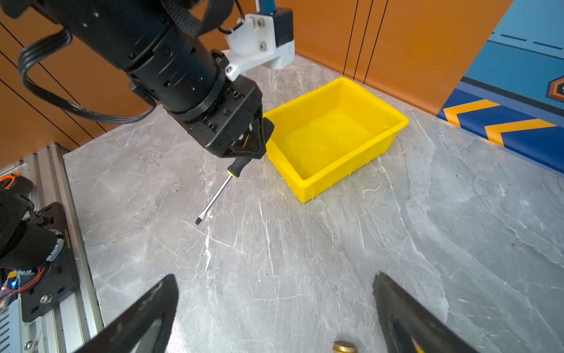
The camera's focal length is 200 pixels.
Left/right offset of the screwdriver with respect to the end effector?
5.0 cm to the left
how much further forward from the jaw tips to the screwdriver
16.3 cm
